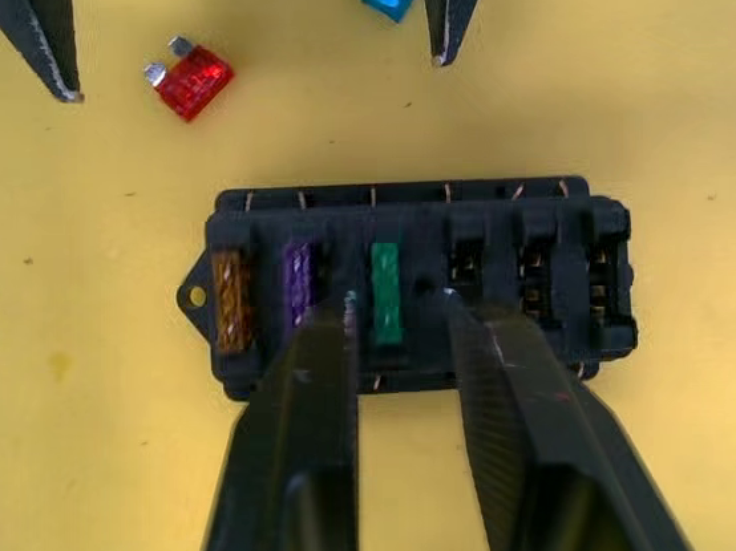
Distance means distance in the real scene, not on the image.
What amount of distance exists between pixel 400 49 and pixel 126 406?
0.12 meters

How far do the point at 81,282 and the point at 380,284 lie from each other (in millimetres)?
79

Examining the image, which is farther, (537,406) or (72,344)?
(72,344)

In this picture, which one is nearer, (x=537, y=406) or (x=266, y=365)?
(x=537, y=406)

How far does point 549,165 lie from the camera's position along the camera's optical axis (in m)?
0.14

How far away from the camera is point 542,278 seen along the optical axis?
0.399 feet

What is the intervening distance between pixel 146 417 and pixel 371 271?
0.07 m

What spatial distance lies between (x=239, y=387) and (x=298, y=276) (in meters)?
0.03

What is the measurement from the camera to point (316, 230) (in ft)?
0.38

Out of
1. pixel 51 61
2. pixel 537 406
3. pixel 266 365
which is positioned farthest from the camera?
pixel 266 365

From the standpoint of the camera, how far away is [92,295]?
13.1 centimetres

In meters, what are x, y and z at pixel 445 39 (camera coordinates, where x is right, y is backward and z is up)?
(0.016, -0.104, 0.048)

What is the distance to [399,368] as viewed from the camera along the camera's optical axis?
0.382 ft

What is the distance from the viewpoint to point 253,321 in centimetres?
11.5

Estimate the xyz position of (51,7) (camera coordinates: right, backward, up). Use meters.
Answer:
(-0.059, -0.091, 0.050)

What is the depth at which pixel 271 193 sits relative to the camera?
4.92 inches

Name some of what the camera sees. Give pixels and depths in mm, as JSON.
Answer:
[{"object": "purple fuse", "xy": [299, 282], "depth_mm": 112}, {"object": "amber fuse", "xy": [233, 299], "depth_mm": 111}, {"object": "green fuse", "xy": [385, 294], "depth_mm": 114}, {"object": "fuse box", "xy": [416, 291], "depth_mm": 118}]

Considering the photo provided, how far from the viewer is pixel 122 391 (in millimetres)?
131
